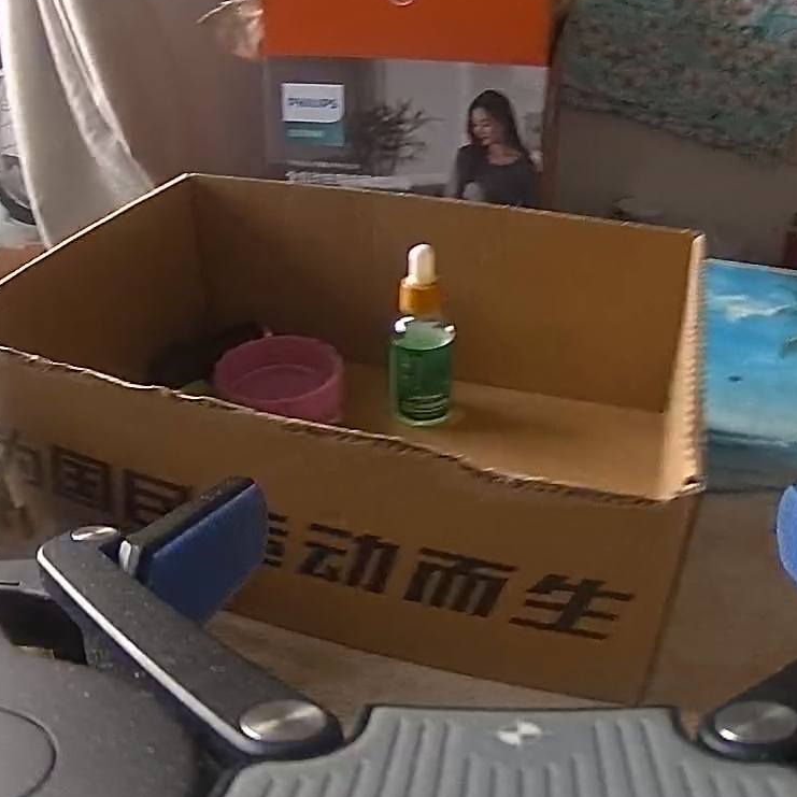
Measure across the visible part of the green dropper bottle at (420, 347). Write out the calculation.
True size ≈ 10.0 cm
Endpoints: (415, 424), (429, 245)
Size in the image = √((429 - 415)² + (424 - 245)²) = 180 px
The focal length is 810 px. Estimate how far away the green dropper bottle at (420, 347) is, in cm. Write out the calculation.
Distance = focal length × true size / size in the image = 810 × 10.0 / 180 = 45.0 cm
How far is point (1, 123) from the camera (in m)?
1.567
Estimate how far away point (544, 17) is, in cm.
110.1
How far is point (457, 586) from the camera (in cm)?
27.0
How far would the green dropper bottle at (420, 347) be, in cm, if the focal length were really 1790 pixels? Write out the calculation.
Distance = focal length × true size / size in the image = 1790 × 10.0 / 180 = 99.4 cm
